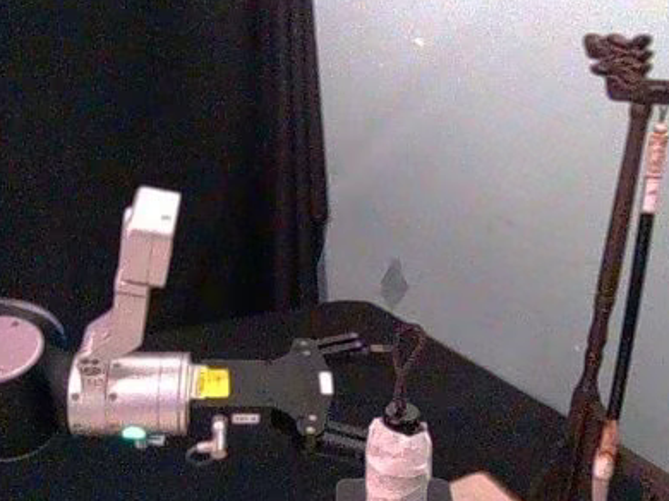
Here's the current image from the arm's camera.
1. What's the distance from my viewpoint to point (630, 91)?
39.3 cm
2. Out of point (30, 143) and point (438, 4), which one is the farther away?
point (30, 143)
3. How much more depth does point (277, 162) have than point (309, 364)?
58.7 cm
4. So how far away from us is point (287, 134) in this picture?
106.2 cm
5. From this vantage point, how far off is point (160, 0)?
97.3 cm
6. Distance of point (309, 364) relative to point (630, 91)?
27.5 cm
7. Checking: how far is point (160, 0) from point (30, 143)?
26.8 cm
